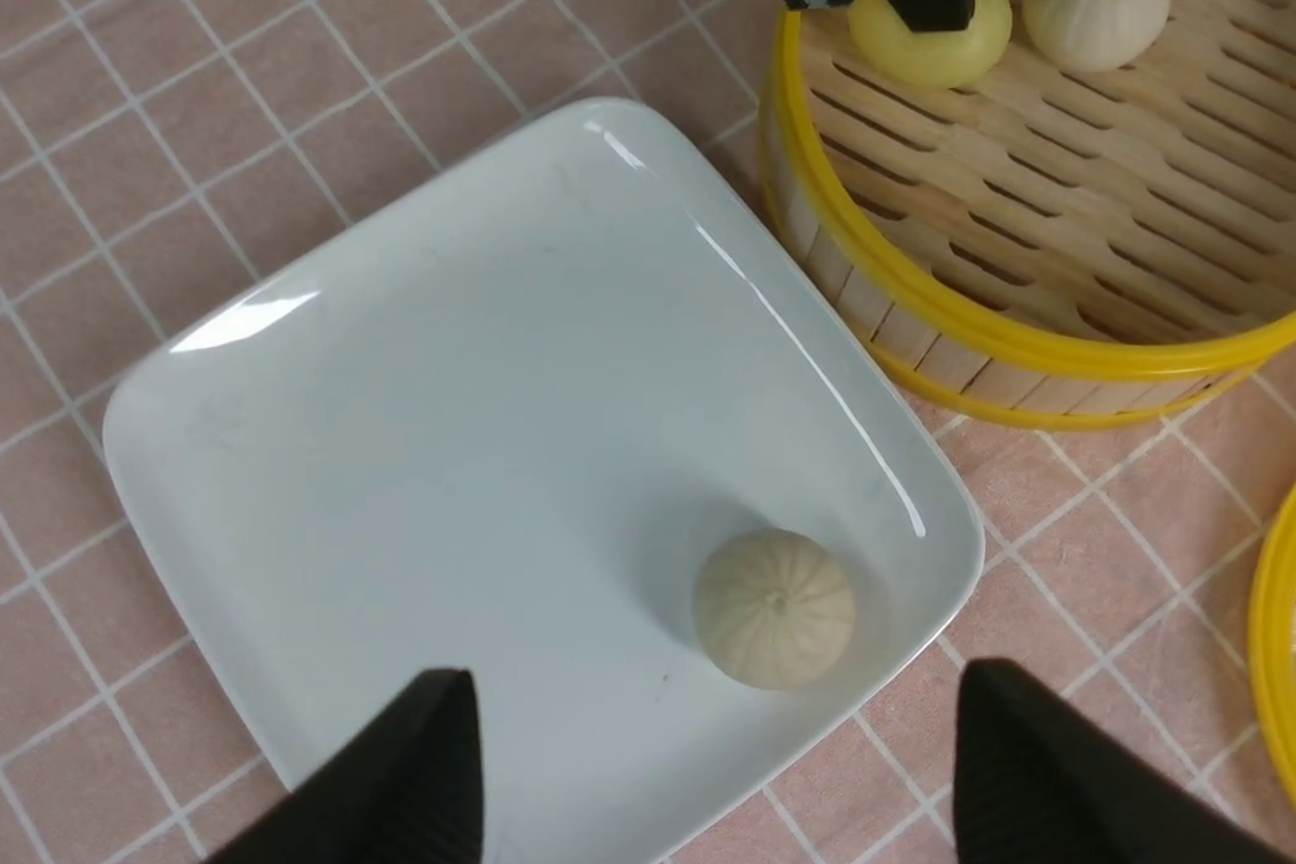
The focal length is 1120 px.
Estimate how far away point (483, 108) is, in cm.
46.0
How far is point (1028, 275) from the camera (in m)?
0.41
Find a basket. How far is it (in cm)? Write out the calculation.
Pixel: (1076, 239)
Endpoints: (1090, 75), (1111, 424)
Size in pixels = sqrt((1111 - 1090)^2 + (424 - 75)^2) = 350 px
Physical size: about 13.9 cm
Distance = focal length * physical size / size in pixels = 1120 * 13.9 / 350 = 44.5 cm
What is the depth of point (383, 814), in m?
0.09
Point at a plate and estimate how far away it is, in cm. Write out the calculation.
Pixel: (447, 450)
Endpoints: (243, 719), (831, 310)
Size in pixels = sqrt((831 - 243)^2 + (719 - 310)^2) = 716 px
Physical size: about 25.0 cm
Distance = focal length * physical size / size in pixels = 1120 * 25.0 / 716 = 39.1 cm
